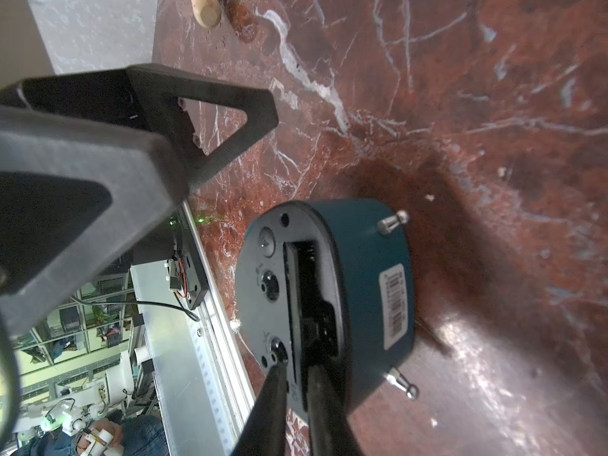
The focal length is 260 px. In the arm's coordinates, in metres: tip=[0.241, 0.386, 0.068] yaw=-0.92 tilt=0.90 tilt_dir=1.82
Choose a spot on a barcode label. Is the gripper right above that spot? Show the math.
Barcode label: pixel (393, 295)
Going straight down, the gripper lands at: (297, 375)
Error right in the picture ≈ 0.017 m
Error up in the picture ≈ 0.026 m
Picture right, in the arm's axes = (cos(yaw), sin(yaw)) = (cos(-0.92), sin(-0.92)) = (0.606, -0.796)
Picture up, in the arm's axes = (-sin(yaw), cos(yaw)) = (0.796, 0.606)
Move = error right · picture right + error up · picture up = 0.017 · (0.606, -0.796) + 0.026 · (0.796, 0.606) = (0.031, 0.002) m
New position = tip + move = (0.241, 0.386) + (0.031, 0.002) = (0.272, 0.388) m
Distance to move = √(0.031² + 0.002²) = 0.031 m
Lined up (within 0.02 m)? 0.031 ≥ 0.02, so no
